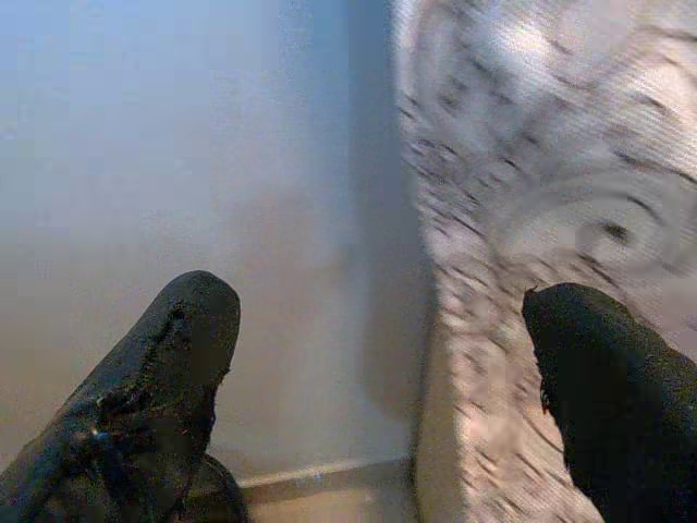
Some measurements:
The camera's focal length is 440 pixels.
I want to know how far the point at (290, 25) is from the camera. Measure in millimeters. Tell me briefly.
Approximately 274 mm.
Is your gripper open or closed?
Open
Figure out the depth difference between the patterned fabric at (545, 163) and the closer point at (558, 22)
Measure in millimeters. Tell me briefly.
Roughly 21 mm.
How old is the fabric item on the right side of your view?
Can't tell from the photo.
distance camera the point at (436, 15)
Measure in millimeters. Tell me briefly.
146 mm.
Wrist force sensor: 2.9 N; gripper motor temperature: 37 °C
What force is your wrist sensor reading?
My wrist force sensor reads 2.9 N.
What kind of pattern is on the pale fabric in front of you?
Curling swirls
